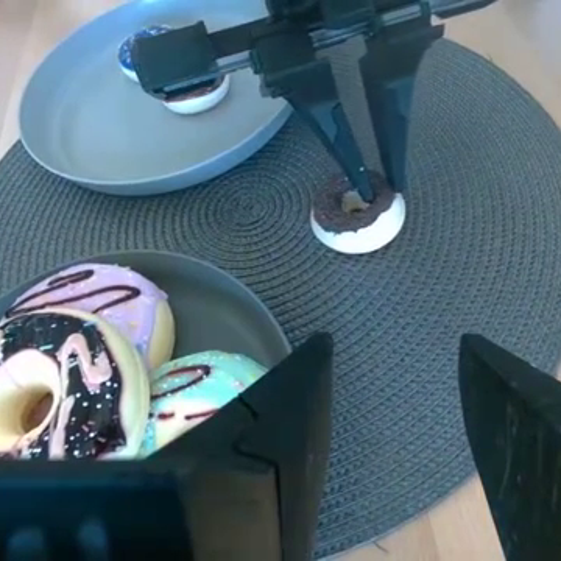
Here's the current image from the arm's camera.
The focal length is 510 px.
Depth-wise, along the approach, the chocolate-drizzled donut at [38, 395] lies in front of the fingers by 6.8cm.
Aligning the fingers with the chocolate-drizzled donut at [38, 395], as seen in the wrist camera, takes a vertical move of 5.2cm down.
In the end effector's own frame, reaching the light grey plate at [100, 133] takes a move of 17.8cm to the left, 3.0cm up and 24.9cm forward.
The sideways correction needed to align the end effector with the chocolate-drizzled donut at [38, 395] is 13.0cm to the left.
